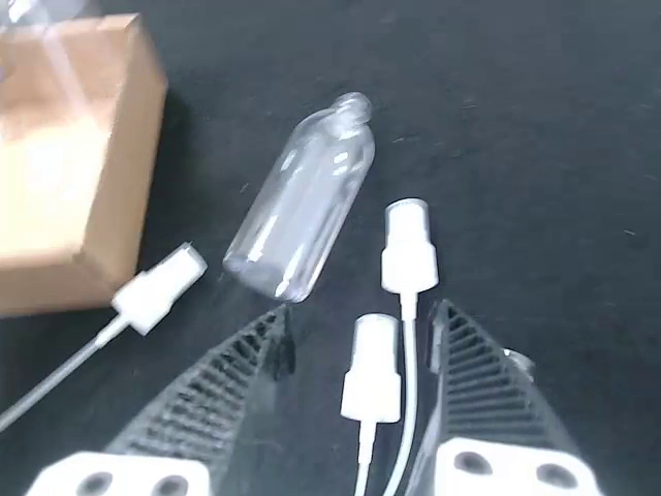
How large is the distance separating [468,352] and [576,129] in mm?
184

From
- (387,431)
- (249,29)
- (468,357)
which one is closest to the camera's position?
(468,357)

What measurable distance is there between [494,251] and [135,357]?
0.17m

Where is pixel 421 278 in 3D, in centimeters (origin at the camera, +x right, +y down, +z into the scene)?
(4.3, 1.5, 20.6)

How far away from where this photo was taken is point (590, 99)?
248 millimetres

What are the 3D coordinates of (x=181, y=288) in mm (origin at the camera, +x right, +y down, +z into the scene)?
(-69, 22, 226)

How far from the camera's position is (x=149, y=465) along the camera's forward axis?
0.247 ft

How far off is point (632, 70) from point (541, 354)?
167 mm

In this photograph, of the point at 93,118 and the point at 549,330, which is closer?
the point at 549,330

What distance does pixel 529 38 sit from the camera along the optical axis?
270 mm

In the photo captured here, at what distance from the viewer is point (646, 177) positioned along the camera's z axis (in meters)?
0.23

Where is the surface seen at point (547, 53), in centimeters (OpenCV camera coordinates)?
(12.5, -10.7, 26.4)

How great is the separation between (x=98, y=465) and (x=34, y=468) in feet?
0.56

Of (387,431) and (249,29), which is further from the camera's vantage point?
(249,29)

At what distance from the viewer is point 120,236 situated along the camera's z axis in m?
0.23

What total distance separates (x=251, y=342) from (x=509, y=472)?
65 mm

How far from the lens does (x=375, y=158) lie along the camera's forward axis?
0.818ft

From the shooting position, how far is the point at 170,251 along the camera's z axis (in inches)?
9.48

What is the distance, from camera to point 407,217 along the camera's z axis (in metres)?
0.22

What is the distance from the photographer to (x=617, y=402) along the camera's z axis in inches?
7.41

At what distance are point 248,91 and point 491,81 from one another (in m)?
0.14

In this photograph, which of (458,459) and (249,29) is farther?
(249,29)

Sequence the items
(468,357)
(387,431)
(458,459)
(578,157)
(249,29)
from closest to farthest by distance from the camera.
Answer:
1. (458,459)
2. (468,357)
3. (387,431)
4. (578,157)
5. (249,29)
